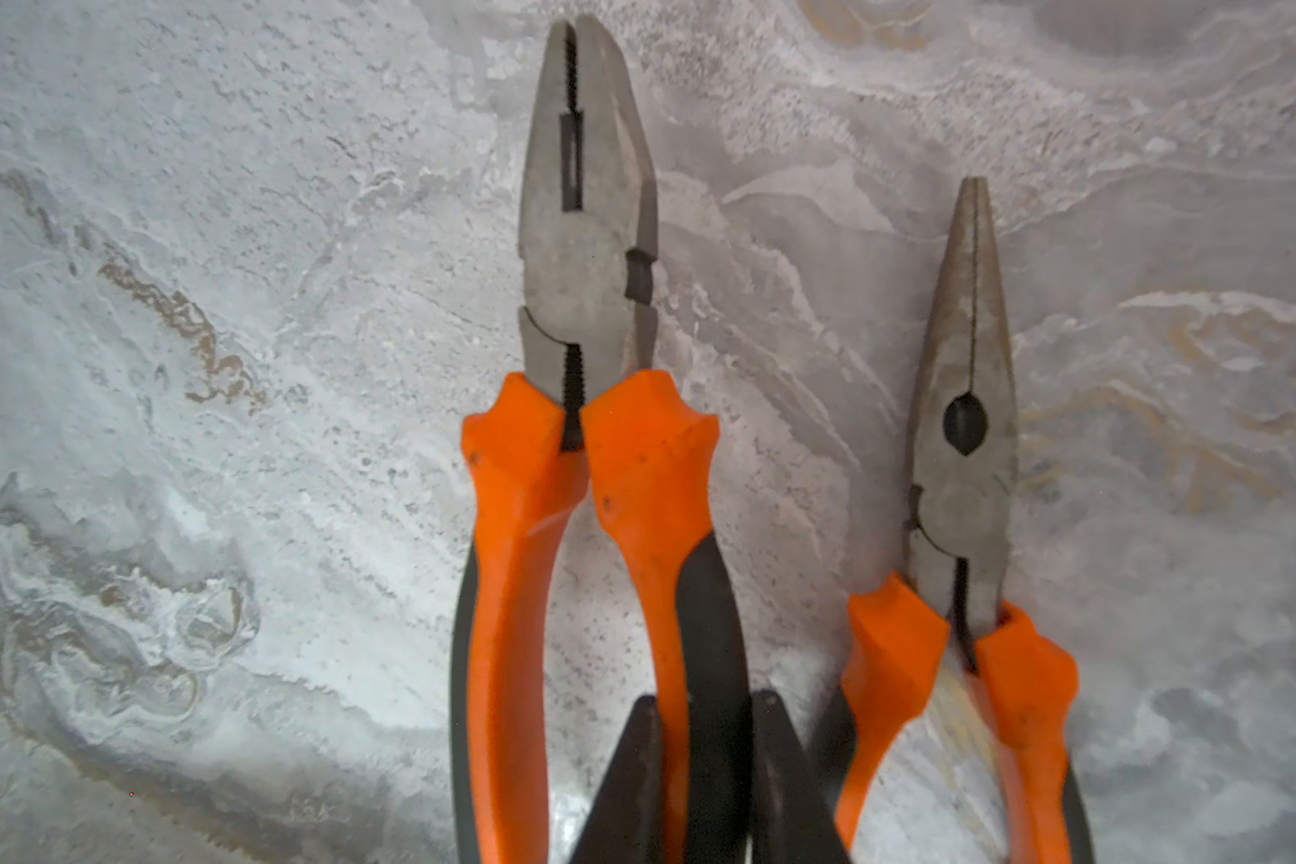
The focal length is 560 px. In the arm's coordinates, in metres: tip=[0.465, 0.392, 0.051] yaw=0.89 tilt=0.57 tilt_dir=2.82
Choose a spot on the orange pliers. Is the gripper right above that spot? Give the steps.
Orange pliers: at (589, 420)
Spot straight below the gripper: (716, 728)
Error right in the image ≈ -0.017 m
Error up in the image ≈ 0.048 m
Image right, in the arm's axes = (cos(yaw), sin(yaw)) = (cos(0.89), sin(0.89)) = (0.629, 0.777)
Image up, in the arm's axes = (-sin(yaw), cos(yaw)) = (-0.777, 0.629)
Move = error right · image right + error up · image up = -0.017 · (0.629, 0.777) + 0.048 · (-0.777, 0.629) = (-0.048, 0.017) m
New position = tip + move = (0.465, 0.392) + (-0.048, 0.017) = (0.417, 0.409) m
Length of the move = √((-0.048)² + 0.017²) = 0.051 m
Lined up (within 0.02 m)? 0.051 ≥ 0.02, so no
